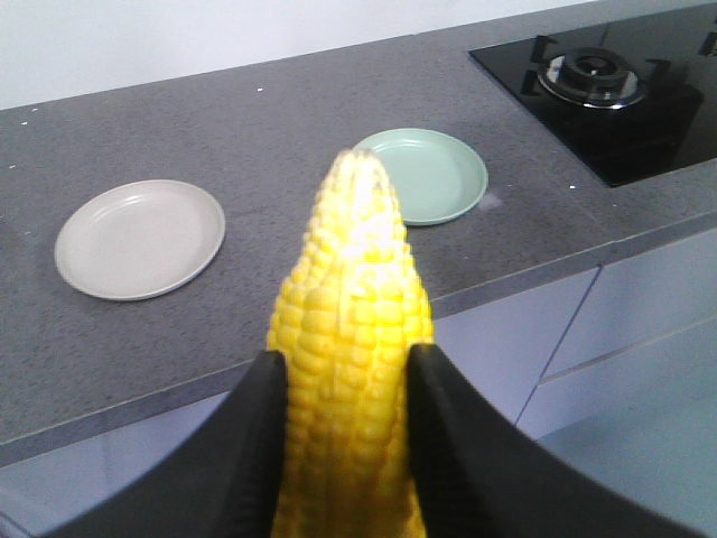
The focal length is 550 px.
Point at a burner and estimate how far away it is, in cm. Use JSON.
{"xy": [590, 77], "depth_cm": 90.4}
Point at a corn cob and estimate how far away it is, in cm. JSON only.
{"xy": [352, 311], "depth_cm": 11.4}
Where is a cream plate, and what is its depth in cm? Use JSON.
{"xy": [142, 238], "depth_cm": 70.0}
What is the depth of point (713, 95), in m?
0.932
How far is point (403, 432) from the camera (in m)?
0.083
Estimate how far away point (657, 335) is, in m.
1.071
